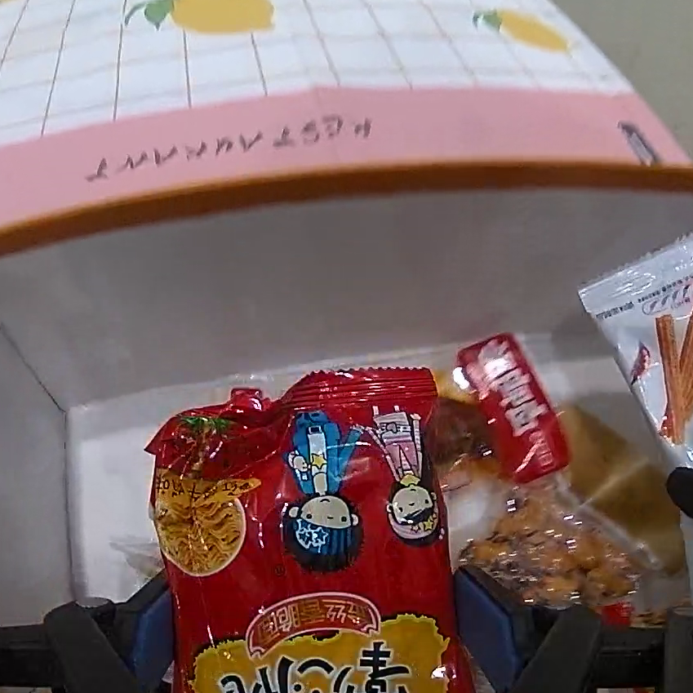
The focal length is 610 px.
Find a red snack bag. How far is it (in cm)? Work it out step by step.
Position in the image: (297, 512)
Edge pixels: (170, 585), (447, 556)
Apparent span = sqrt((447 - 170)**2 + (585 - 556)**2) = 279 px
Physical span ~ 6.3 cm
Depth = focal length * physical span / apparent span = 610 * 6.3 / 279 = 13.8 cm
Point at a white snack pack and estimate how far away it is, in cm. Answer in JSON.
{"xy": [687, 327], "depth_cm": 17.0}
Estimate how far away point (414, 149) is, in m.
0.32
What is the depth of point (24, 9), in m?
0.39
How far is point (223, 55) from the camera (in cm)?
35.5
